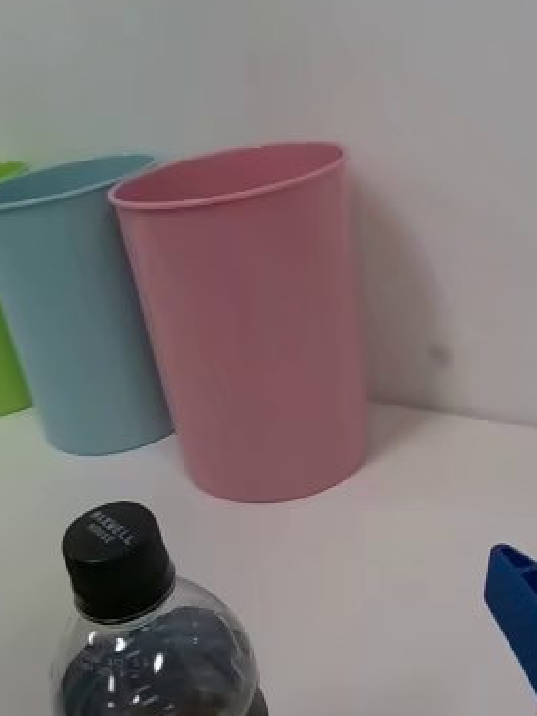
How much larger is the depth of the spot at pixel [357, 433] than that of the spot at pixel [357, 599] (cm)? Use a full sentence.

Depth-wise, the spot at pixel [357, 433] exceeds the spot at pixel [357, 599] by 11.1 centimeters.

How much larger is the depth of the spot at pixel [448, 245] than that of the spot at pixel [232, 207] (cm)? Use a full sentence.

Depth-wise, the spot at pixel [448, 245] exceeds the spot at pixel [232, 207] by 11.5 centimeters.

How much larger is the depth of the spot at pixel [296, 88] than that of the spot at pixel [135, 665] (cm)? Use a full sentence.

Depth-wise, the spot at pixel [296, 88] exceeds the spot at pixel [135, 665] by 34.0 centimeters.

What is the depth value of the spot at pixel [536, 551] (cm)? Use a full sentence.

The image puts the spot at pixel [536, 551] at a depth of 45.2 centimeters.

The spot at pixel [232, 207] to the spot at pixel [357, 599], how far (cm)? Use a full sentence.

The straight-line distance between the spot at pixel [232, 207] and the spot at pixel [357, 599] is 23.8 centimeters.

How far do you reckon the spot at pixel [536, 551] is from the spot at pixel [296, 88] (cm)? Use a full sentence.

Between the spot at pixel [536, 551] and the spot at pixel [296, 88], the distance is 36.1 centimeters.

